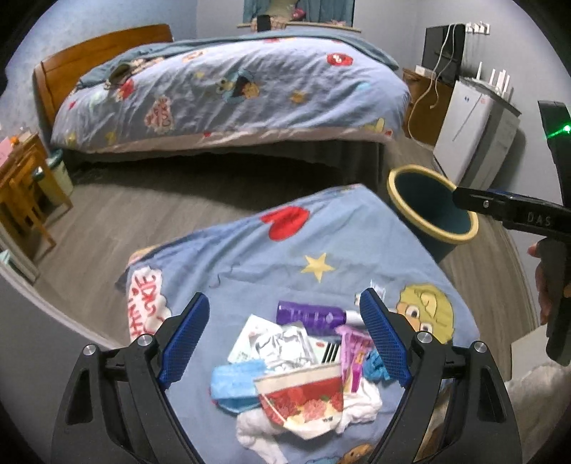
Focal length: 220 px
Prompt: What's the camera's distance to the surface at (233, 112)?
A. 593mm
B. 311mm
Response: A

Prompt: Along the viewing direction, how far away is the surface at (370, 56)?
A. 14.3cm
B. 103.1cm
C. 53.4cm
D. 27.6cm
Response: C

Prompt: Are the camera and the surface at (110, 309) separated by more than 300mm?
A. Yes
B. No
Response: A

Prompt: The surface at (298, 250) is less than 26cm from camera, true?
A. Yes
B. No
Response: B

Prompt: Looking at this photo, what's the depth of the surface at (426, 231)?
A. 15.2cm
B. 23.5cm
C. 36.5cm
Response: C

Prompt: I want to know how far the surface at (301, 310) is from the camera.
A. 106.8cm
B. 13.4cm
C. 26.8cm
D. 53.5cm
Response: C

